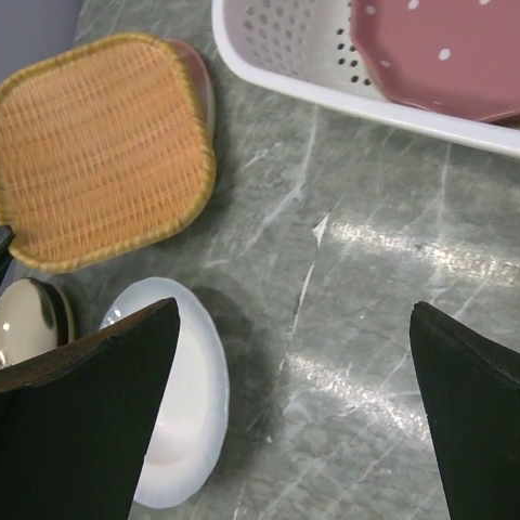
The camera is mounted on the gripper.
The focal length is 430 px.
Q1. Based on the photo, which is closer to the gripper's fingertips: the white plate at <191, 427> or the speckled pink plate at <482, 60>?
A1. The speckled pink plate

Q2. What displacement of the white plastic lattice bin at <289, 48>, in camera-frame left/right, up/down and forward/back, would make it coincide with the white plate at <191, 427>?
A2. Left: 0.084 metres; down: 0.295 metres; forward: 0.042 metres

